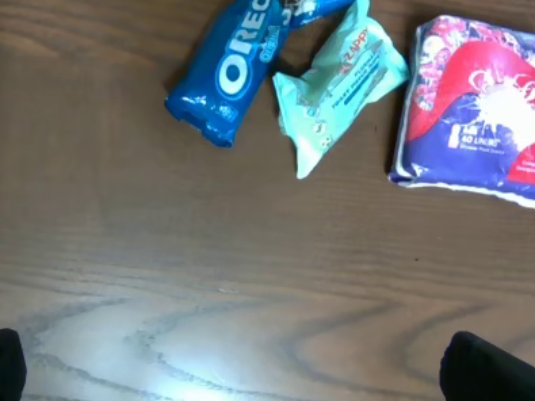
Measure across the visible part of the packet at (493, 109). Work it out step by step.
Actual size ~ 12.0 cm
Opposite edges: (479, 192), (507, 29)
Apparent size = sqrt((507 - 479)**2 + (192 - 29)**2) = 165 px
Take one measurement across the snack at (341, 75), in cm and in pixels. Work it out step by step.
Actual size ~ 10.5 cm
Opposite edges: (283, 133), (385, 33)
Apparent size = sqrt((385 - 283)**2 + (133 - 33)**2) = 143 px
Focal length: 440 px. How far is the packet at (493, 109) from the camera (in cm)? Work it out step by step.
Depth = focal length * actual size / apparent size = 440 * 12.0 / 165 = 32.0 cm
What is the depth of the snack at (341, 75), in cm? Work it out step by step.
Depth = focal length * actual size / apparent size = 440 * 10.5 / 143 = 32.3 cm
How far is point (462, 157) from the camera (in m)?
0.311
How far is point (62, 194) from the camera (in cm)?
33.1
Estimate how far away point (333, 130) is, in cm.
32.9
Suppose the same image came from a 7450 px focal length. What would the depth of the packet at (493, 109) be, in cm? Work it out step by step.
Depth = focal length * actual size / apparent size = 7450 * 12.0 / 165 = 541.8 cm
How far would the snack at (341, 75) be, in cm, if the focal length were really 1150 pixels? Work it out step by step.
Depth = focal length * actual size / apparent size = 1150 * 10.5 / 143 = 84.4 cm
